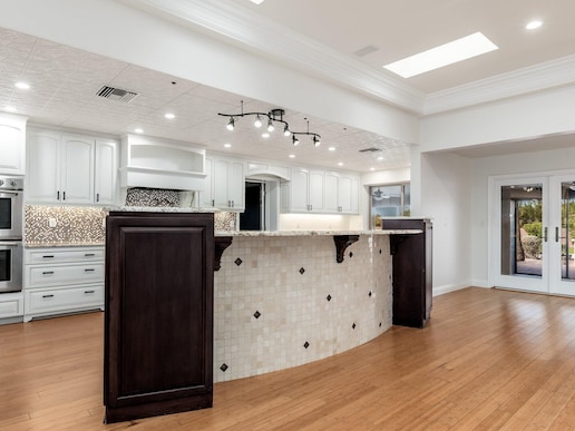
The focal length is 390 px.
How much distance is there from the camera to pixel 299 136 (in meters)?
5.66

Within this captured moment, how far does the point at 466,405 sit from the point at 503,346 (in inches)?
63.8

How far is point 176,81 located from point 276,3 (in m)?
1.13

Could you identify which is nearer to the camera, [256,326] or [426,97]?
[256,326]

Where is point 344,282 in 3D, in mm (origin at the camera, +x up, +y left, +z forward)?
(-640, -546, 3704)

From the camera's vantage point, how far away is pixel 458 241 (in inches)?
294

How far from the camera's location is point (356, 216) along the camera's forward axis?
946 cm

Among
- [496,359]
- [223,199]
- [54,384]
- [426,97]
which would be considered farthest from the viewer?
[223,199]

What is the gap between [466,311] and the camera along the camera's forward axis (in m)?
5.56

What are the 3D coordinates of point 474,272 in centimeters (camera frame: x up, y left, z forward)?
(-115, -377, 792)

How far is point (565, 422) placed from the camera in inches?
97.0

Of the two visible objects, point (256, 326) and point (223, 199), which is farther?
point (223, 199)

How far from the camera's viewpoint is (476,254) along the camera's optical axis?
788cm

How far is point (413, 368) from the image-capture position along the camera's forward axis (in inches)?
130

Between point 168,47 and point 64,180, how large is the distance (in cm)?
295

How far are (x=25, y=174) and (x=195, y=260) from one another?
3.60 m

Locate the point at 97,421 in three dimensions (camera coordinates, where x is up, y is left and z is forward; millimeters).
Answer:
(-1274, 1175, 2347)

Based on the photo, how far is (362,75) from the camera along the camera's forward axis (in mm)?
4839

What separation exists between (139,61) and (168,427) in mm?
2724

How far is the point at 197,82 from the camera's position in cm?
354

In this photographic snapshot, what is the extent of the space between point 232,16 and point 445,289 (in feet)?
18.9

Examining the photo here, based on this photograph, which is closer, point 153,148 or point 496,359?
point 496,359

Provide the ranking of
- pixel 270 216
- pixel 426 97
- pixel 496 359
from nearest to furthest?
1. pixel 496 359
2. pixel 426 97
3. pixel 270 216
